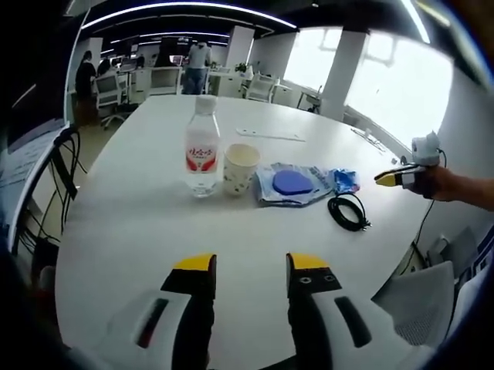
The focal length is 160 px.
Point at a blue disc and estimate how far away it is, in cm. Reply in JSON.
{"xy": [289, 183], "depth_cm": 36.1}
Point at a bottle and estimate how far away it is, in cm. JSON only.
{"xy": [203, 132], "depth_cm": 21.2}
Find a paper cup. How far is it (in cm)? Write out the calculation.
Pixel: (242, 157)
Opposite edges: (227, 193), (246, 145)
Size in the image = √((246 - 227)² + (193 - 145)²) = 52 px
True size ≈ 10.0 cm
Distance from the camera = focal length · true size / size in the image = 160 · 10.0 / 52 = 30.8 cm
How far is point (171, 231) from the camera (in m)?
0.22
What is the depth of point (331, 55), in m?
2.43
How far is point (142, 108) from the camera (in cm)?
59.3
